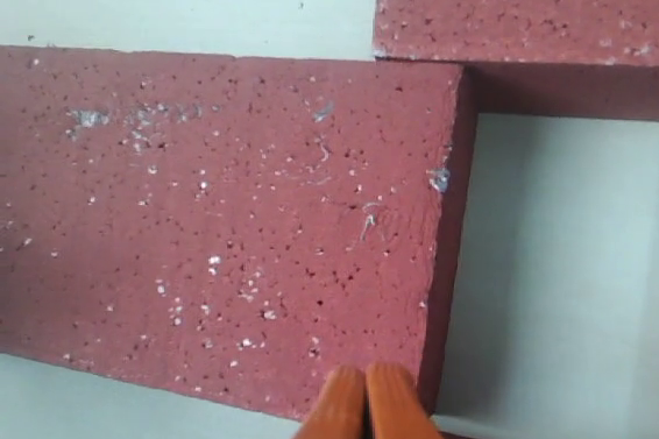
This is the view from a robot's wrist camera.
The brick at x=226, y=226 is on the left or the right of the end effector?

left

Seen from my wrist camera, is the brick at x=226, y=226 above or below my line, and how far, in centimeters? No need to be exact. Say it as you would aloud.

up: one centimetre

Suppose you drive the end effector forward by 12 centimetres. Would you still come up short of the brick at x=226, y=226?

no

